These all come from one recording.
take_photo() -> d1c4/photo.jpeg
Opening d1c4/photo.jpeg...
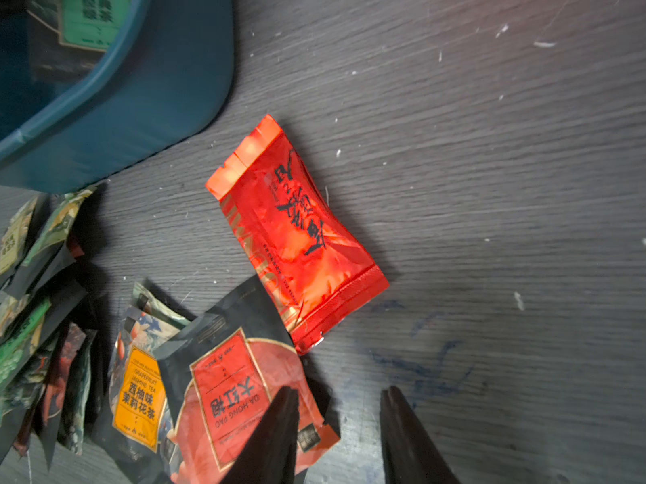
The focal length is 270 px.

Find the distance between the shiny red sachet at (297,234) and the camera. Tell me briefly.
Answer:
Close to 0.127 meters.
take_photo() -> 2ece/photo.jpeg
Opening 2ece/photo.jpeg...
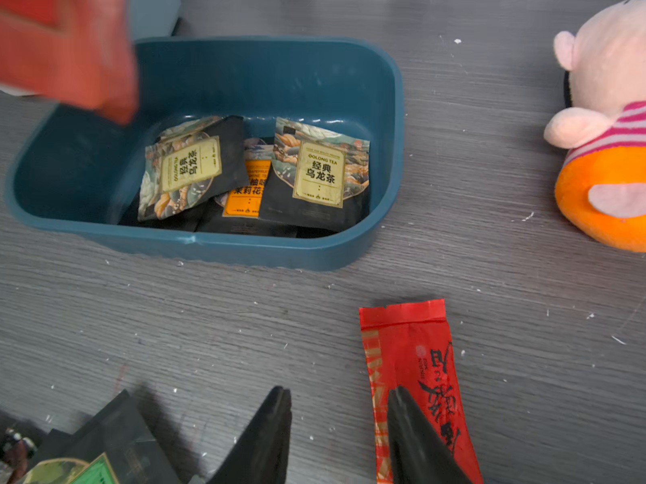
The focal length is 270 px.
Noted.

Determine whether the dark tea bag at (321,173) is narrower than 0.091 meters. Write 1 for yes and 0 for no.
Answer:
1
